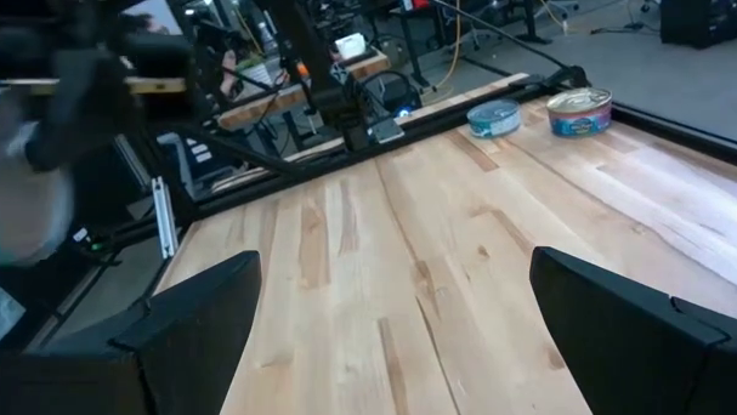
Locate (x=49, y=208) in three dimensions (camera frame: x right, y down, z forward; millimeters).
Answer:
(-169, 0, 209)

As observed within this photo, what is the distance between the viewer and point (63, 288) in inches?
104.41

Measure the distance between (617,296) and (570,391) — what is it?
0.243 m

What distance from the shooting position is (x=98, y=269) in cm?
300.2

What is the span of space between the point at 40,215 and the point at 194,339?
19.2cm

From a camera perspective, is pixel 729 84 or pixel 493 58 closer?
pixel 729 84

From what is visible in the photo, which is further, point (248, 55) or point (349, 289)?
point (248, 55)

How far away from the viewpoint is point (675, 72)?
102.92 inches

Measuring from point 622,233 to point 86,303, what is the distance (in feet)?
10.069

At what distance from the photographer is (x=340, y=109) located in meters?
0.693

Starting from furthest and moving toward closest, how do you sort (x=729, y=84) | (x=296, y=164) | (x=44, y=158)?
(x=729, y=84) → (x=296, y=164) → (x=44, y=158)

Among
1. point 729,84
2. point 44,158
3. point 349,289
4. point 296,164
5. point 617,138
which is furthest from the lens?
point 729,84

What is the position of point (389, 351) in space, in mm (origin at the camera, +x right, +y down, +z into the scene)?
(18, 128, 354)

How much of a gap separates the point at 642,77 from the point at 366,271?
10.221 feet

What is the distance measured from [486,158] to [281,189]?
1.262 feet

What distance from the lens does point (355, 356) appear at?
0.361m

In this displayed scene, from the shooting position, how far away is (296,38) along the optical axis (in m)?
0.612

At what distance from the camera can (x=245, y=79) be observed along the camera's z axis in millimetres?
1865

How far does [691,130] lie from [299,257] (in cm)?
50.8

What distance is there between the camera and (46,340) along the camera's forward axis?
2268 millimetres

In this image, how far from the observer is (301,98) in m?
1.702

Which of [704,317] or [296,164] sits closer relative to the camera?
[704,317]

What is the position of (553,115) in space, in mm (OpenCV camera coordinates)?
(269, -134, 575)
